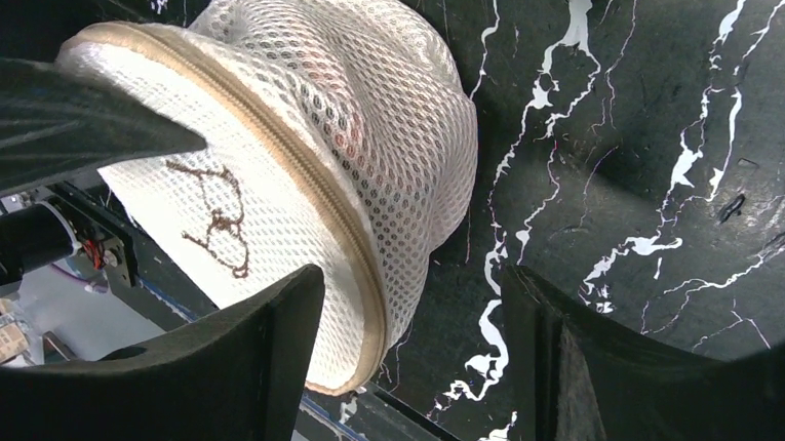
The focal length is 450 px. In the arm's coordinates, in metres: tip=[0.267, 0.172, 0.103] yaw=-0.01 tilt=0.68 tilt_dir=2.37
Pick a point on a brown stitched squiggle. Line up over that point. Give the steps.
Brown stitched squiggle: at (218, 216)
Spot straight below the gripper: (411, 272)
Gap right in the picture ≈ -0.073 m
Gap up in the picture ≈ 0.010 m
Picture right, in the arm's axes = (cos(yaw), sin(yaw)) = (cos(-0.01), sin(-0.01)) = (1.000, -0.010)
Picture up, in the arm's axes = (-sin(yaw), cos(yaw)) = (0.010, 1.000)
Move = gap right × picture right + gap up × picture up = -0.073 × (1.000, -0.010) + 0.010 × (0.010, 1.000) = (-0.073, 0.011) m
Target = tip + move = (0.267, 0.172) + (-0.073, 0.011) = (0.194, 0.183) m
Length of the move = √((-0.073)² + 0.011²) = 0.074 m
Lined up before the move (within 0.02 m)? 0.074 ≥ 0.02, so no
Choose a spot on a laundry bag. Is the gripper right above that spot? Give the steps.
Laundry bag: at (339, 104)
Spot straight below the gripper: (411, 272)
Gap right in the picture ≈ -0.021 m
Gap up in the picture ≈ 0.054 m
Picture right, in the arm's axes = (cos(yaw), sin(yaw)) = (cos(-0.01), sin(-0.01)) = (1.000, -0.010)
Picture up, in the arm's axes = (-sin(yaw), cos(yaw)) = (0.010, 1.000)
Move = gap right × picture right + gap up × picture up = -0.021 × (1.000, -0.010) + 0.054 × (0.010, 1.000) = (-0.020, 0.054) m
Target = tip + move = (0.267, 0.172) + (-0.020, 0.054) = (0.247, 0.226) m
Length of the move = √((-0.020)² + 0.054²) = 0.058 m
Lined up (within 0.02 m)? 0.058 ≥ 0.02, so no
